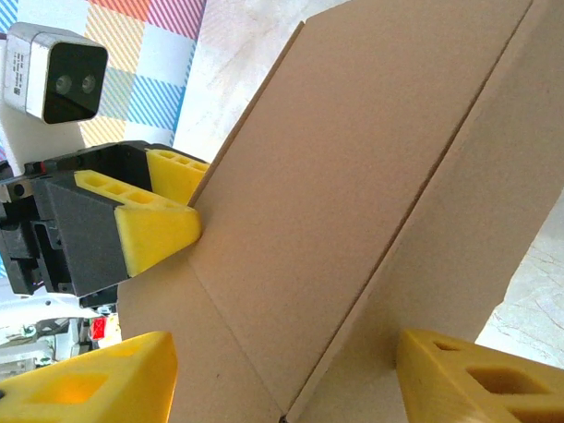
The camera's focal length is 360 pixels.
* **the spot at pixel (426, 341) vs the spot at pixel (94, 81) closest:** spot at pixel (426, 341)
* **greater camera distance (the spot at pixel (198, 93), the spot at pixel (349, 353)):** spot at pixel (198, 93)
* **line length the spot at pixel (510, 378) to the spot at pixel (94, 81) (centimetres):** 22.1
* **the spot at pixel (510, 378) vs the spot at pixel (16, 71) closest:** spot at pixel (510, 378)
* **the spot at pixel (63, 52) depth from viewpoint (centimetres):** 17.1
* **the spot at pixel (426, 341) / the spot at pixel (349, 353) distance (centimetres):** 1.8
